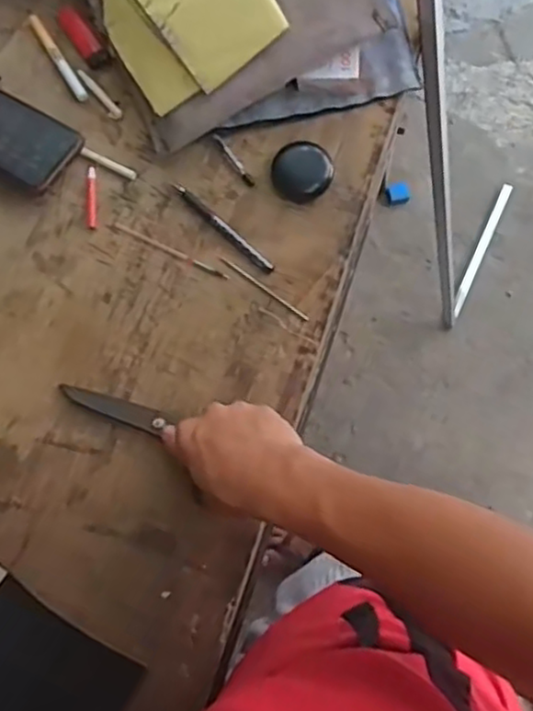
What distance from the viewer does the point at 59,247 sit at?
0.681 meters

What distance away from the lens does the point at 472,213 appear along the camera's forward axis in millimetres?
1548

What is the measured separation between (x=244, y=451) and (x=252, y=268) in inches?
8.61

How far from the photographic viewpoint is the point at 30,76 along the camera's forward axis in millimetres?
724

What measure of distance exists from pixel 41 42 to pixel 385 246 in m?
1.009

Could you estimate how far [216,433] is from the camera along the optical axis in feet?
1.678

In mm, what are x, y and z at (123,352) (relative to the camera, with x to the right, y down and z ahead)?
(-135, -5, 652)

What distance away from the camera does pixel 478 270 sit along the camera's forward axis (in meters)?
1.534

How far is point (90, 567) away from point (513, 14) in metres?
1.712

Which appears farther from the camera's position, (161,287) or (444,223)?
(444,223)

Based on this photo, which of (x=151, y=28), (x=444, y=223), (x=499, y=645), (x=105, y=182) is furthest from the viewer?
(x=444, y=223)

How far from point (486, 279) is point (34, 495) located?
3.939ft

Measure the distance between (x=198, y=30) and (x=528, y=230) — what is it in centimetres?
117.2

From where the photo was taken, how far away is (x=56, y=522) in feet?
2.054

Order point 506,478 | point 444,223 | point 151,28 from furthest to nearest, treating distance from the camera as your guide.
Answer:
point 506,478 > point 444,223 > point 151,28

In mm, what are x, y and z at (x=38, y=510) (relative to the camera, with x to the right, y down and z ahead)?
(-201, 135, 631)

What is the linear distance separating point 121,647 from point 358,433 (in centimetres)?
97.4

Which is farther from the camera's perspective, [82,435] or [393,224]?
[393,224]

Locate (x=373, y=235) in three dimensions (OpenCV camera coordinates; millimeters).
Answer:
(260, -293, 1573)

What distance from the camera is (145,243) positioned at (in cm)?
66.6

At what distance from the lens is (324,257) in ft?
2.106

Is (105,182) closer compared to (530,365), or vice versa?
(105,182)

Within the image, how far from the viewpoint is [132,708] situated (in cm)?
59.4
